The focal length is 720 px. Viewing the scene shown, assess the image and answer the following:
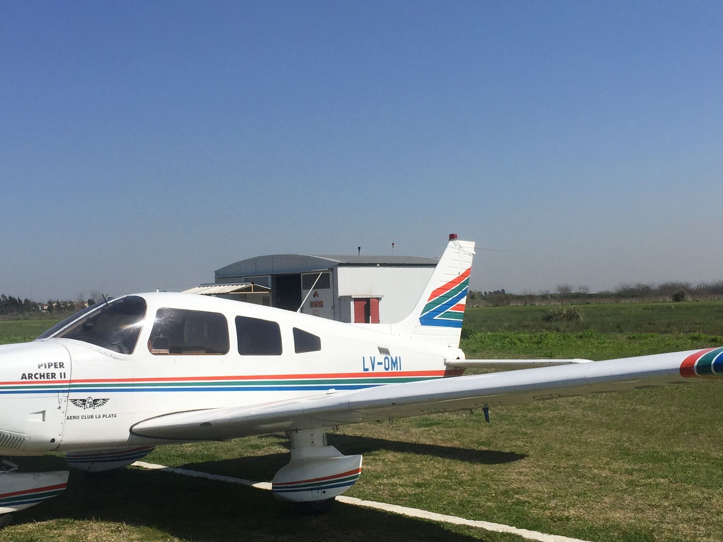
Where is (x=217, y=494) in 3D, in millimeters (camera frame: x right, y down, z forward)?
(-1645, 2565, 8082)

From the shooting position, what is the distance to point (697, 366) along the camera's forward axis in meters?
4.65

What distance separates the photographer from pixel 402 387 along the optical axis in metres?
5.91

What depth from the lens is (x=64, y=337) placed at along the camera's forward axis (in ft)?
22.9

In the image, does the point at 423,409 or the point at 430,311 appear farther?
the point at 430,311

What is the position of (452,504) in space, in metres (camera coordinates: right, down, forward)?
(0.95, 2.46, 7.49)

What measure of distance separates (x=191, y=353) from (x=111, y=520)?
1.82 m

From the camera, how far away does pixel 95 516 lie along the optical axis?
23.3 ft

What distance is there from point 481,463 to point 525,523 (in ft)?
8.90

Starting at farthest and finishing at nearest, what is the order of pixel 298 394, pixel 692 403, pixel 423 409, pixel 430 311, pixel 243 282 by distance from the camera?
pixel 243 282
pixel 692 403
pixel 430 311
pixel 298 394
pixel 423 409

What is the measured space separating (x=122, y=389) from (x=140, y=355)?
1.21 feet

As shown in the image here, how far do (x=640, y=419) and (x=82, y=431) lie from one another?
31.9 ft

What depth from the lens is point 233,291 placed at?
2824 cm

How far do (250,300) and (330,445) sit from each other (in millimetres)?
24793

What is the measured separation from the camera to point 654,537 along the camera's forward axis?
638cm

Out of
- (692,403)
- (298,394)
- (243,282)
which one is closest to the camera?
(298,394)

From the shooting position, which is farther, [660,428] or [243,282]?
[243,282]

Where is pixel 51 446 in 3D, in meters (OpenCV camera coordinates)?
(-2.81, 1.60, 6.38)

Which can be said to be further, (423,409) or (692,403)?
(692,403)

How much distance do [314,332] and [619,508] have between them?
3.76 meters

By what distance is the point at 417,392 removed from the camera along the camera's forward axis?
5816mm

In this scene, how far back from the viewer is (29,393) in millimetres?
6194

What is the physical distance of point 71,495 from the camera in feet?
26.3
